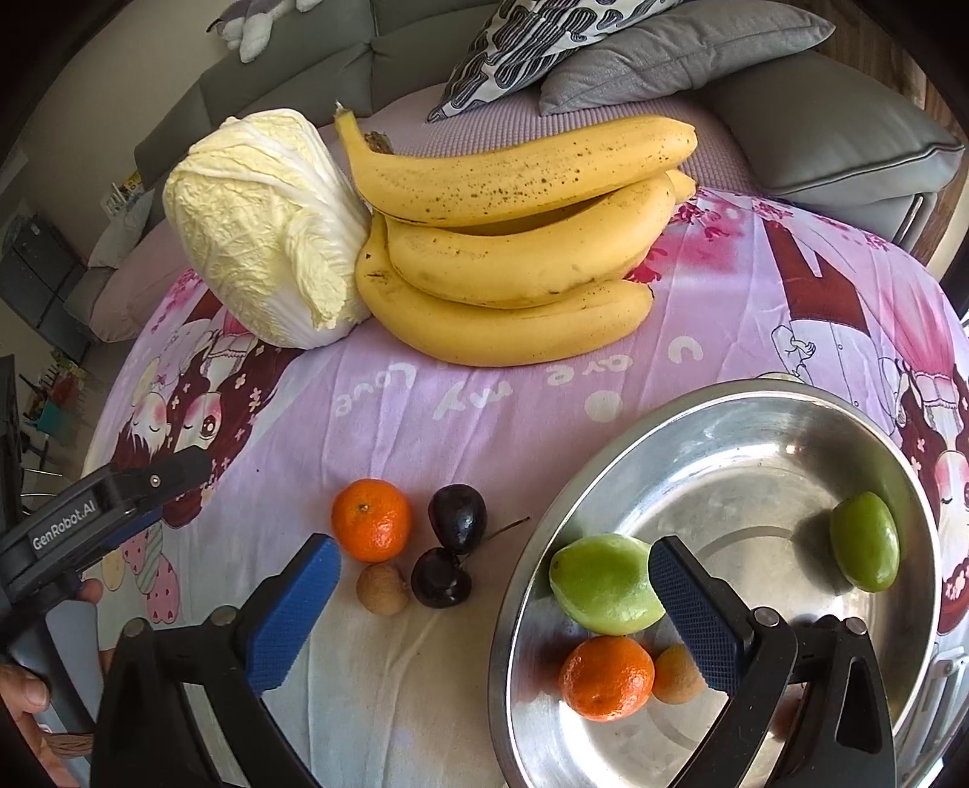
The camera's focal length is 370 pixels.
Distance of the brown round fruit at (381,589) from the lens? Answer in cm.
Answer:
15.7 centimetres
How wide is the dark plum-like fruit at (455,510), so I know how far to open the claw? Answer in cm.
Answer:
2.5 centimetres
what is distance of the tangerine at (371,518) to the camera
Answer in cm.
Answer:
15.8 centimetres
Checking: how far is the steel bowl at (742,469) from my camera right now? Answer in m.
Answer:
0.152 metres
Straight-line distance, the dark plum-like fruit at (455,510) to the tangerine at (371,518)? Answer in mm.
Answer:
39 millimetres
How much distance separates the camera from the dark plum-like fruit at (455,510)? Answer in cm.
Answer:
15.6 centimetres
